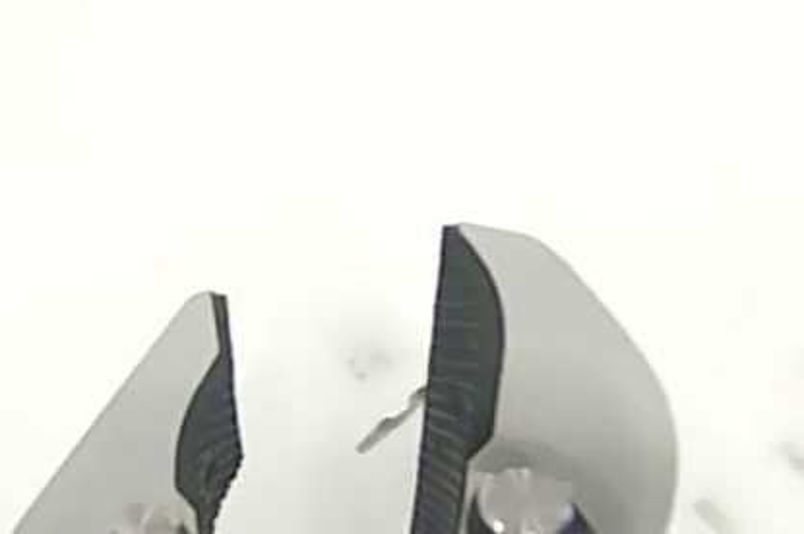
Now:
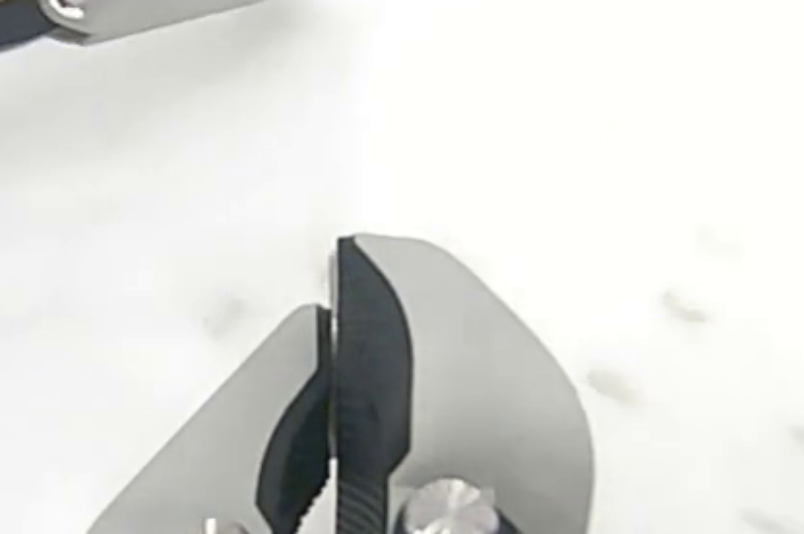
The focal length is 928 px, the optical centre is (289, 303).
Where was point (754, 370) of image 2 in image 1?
out of view
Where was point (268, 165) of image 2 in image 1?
[455, 59]
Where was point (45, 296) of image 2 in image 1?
[107, 169]
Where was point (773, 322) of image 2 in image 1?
out of view
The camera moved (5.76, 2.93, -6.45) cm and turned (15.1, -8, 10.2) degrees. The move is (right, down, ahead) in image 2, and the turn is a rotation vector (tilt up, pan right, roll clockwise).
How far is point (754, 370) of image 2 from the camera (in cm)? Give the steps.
Match in image 1: out of view, so can't triangulate
Depth ≈ 18.4 cm
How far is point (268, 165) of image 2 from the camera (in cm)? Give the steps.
Match in image 1: (455, 59)
Lens distortion: small
Corrected for the turn = (455, 59) rotated by (-15.1, 8, -10.2) degrees = (559, 268)
Parallax in x = 559 - 268 = 291 px
Pixels from centre = 559 - 289 = 270 px
Depth = (focal length × move right - pixels from centre × move ahead) / parallax = (928 × 5.76 - 270 × (-6.45)) / 291 = (5345.28 - (-1741.5)) / 291 = 7086.78 / 291 = 24.4 cm
